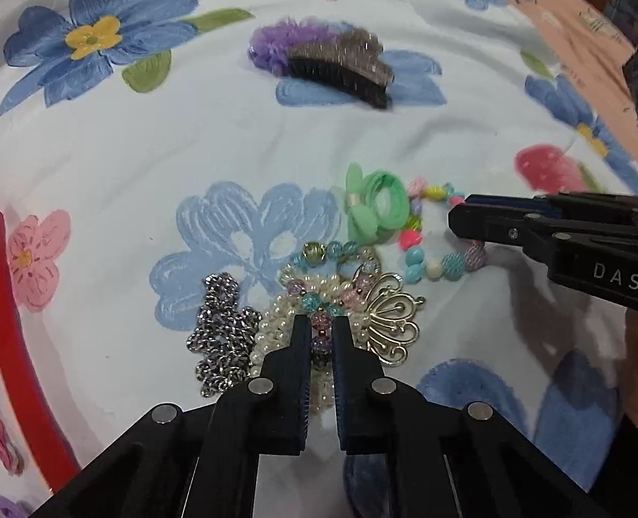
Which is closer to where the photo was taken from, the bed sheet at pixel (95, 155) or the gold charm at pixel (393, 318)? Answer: gold charm
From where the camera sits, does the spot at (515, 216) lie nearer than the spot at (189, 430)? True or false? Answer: false
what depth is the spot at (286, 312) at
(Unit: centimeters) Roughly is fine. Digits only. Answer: 15
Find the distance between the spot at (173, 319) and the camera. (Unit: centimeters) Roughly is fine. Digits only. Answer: 14
